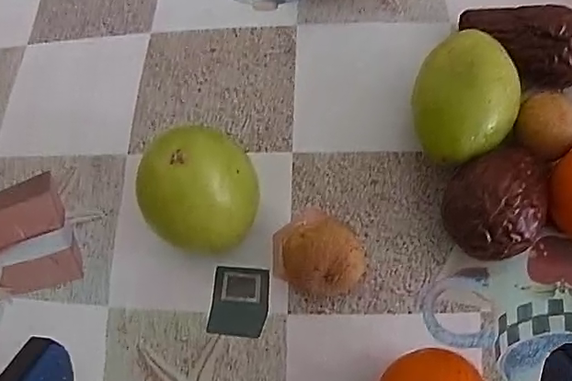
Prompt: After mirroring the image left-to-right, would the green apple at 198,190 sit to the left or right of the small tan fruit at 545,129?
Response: Right.

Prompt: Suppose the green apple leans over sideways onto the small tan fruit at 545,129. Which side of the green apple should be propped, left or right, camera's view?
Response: Right.

